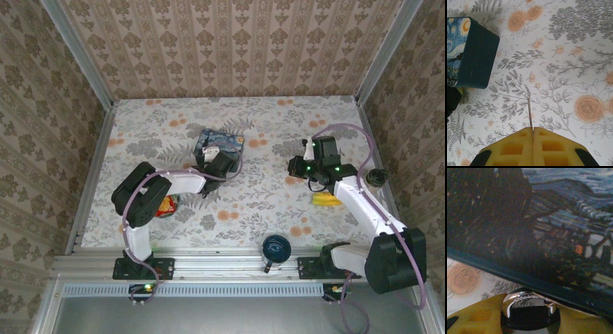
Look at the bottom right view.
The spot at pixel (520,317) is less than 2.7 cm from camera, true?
No.
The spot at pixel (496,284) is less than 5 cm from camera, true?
No.
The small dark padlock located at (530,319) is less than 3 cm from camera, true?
No.
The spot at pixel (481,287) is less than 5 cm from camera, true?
No.
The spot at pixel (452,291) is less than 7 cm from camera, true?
No.
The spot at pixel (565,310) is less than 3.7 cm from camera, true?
No.
